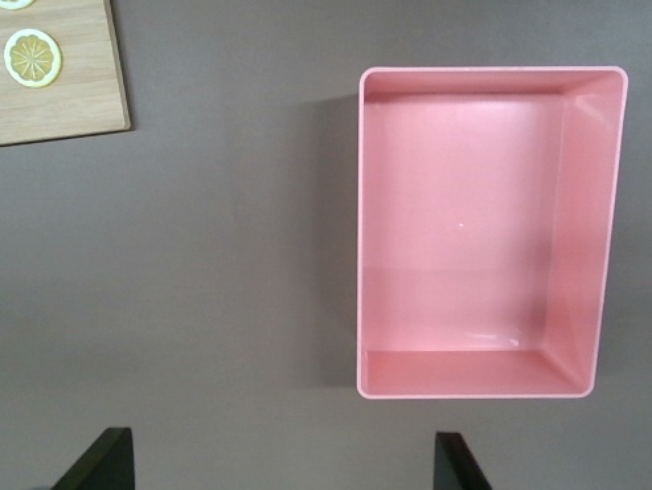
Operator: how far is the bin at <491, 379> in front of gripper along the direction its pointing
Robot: Depth-wise, along the approach, the bin at <491, 379> lies in front of the fingers by 37 cm.
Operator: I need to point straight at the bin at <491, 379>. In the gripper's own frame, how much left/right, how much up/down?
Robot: In the end effector's frame, pointing the fingers straight at the bin at <491, 379> calls for a shift of 20 cm to the right and 12 cm down.
